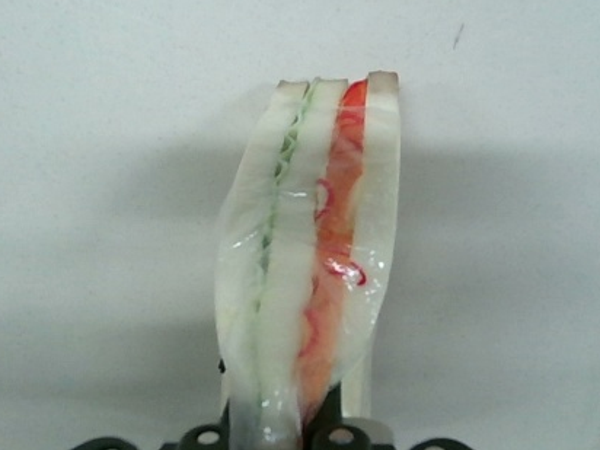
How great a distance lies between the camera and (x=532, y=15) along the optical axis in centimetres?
21.7

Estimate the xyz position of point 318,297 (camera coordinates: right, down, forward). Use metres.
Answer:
(0.004, 0.017, 0.131)

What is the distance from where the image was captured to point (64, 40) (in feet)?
0.68

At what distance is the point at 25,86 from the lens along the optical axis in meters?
0.21

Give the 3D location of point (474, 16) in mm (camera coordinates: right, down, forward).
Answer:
(68, -82, 216)

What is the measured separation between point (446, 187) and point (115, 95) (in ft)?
0.45

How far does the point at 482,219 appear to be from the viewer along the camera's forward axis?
9.41 inches

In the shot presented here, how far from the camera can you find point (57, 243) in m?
0.23

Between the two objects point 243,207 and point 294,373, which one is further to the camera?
point 243,207

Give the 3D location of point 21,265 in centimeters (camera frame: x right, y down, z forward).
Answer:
(-10.9, 1.6, 22.9)

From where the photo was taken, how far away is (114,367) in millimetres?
244

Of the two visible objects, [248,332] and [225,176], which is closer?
[248,332]

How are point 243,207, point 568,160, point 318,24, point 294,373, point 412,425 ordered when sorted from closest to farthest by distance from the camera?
point 294,373 → point 243,207 → point 318,24 → point 568,160 → point 412,425

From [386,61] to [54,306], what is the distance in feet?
0.54

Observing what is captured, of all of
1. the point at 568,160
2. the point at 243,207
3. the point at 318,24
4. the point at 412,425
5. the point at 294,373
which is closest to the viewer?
the point at 294,373

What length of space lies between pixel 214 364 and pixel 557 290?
0.16m

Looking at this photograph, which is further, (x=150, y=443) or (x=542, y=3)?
(x=150, y=443)

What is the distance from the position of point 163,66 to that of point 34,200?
0.07m

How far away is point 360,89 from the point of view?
18.8 centimetres

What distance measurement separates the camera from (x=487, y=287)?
24.8 centimetres

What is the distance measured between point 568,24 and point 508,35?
26 millimetres

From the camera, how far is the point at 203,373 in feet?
0.81

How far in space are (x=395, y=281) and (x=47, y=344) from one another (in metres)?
0.15
